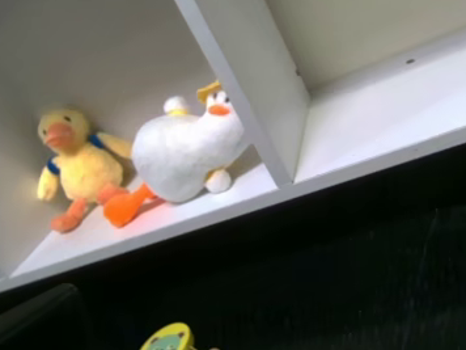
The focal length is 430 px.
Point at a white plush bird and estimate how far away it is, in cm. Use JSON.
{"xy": [189, 146], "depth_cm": 34.8}
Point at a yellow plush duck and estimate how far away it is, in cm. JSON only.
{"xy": [84, 168], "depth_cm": 46.3}
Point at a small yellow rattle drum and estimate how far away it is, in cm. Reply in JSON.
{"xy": [168, 346], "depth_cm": 35.0}
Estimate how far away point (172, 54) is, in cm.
45.7
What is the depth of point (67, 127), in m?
0.46
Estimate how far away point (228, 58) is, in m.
0.29
